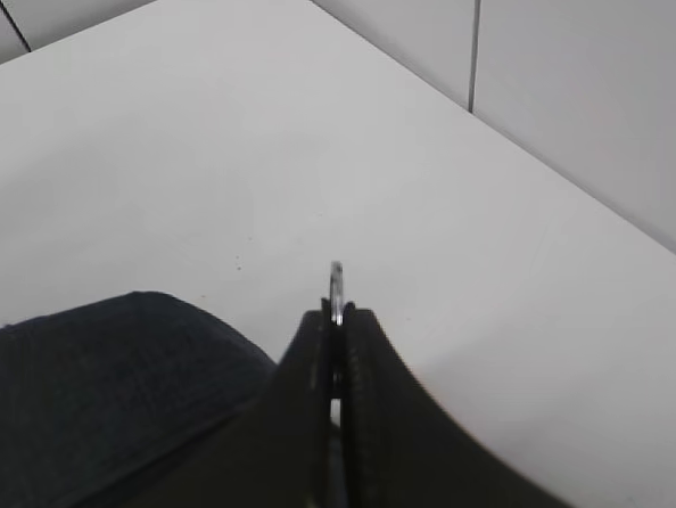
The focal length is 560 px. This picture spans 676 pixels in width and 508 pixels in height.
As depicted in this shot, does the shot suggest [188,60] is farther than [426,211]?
Yes

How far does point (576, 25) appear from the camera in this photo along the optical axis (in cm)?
32.4

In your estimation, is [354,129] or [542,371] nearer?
[542,371]

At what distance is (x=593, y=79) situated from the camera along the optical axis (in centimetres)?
33.3

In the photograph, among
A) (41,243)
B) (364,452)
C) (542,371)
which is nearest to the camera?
(364,452)

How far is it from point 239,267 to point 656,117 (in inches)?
10.69

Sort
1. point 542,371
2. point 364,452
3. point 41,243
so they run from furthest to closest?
point 41,243 → point 542,371 → point 364,452

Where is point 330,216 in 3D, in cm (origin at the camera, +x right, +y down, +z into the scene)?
(-0.5, -2.7, 40.5)

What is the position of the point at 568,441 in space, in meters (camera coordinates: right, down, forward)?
(0.116, 0.094, 0.286)

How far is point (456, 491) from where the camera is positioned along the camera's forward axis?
62mm

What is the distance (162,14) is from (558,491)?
616mm

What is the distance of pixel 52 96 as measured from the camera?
0.565 metres

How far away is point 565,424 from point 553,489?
0.110 feet

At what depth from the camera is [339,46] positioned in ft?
1.775

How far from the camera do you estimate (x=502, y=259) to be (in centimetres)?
36.0

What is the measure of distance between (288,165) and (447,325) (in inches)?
7.48

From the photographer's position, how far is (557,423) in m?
0.293

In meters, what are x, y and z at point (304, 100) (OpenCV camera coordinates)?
(-0.030, -0.137, 0.496)

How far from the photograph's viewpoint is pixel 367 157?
438 millimetres

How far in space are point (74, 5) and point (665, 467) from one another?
67.0 cm

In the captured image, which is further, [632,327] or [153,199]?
[153,199]

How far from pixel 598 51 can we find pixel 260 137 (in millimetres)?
267

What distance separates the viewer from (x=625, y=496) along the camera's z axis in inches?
10.54
